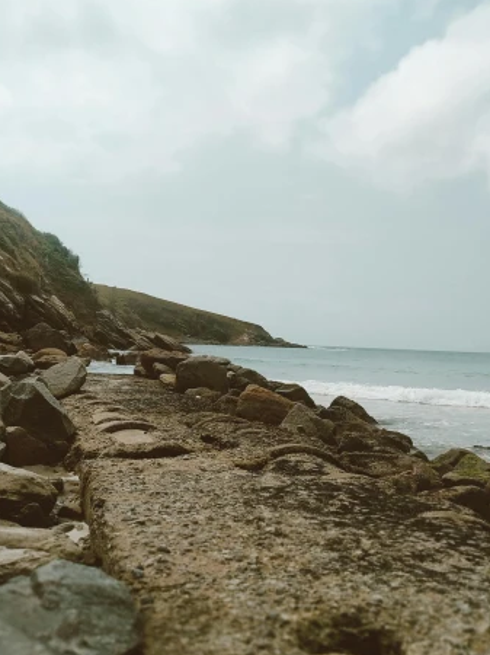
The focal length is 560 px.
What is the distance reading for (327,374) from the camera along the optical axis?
1173 inches

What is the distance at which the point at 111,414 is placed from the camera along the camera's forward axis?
497 centimetres

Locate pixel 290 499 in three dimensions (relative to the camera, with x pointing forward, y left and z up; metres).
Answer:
(2.55, -0.20, -0.76)

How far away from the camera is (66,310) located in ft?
97.6

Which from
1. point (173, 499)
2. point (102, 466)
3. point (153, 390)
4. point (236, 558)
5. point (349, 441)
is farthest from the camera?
point (153, 390)

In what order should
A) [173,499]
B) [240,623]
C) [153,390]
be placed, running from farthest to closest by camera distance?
[153,390], [173,499], [240,623]

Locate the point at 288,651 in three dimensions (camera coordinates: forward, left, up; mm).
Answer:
(1374, -102, -751)

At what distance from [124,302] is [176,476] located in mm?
66520

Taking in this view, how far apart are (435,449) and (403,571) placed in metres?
7.74

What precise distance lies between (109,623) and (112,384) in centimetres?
679

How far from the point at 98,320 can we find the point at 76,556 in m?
33.9

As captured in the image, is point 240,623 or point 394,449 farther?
point 394,449

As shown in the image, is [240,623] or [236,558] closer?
[240,623]

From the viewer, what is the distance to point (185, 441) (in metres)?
4.00

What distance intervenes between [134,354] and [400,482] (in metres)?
25.7

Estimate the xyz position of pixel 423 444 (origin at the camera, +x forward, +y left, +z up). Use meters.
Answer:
(9.38, -2.95, -1.91)

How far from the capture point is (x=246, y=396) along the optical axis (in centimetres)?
679

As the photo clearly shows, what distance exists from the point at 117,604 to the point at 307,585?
552 millimetres

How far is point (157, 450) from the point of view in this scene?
3553mm

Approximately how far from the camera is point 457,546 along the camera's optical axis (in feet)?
6.61

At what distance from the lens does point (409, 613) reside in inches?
60.3

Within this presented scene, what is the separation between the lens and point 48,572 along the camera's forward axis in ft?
4.69

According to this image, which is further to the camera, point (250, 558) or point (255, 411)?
point (255, 411)
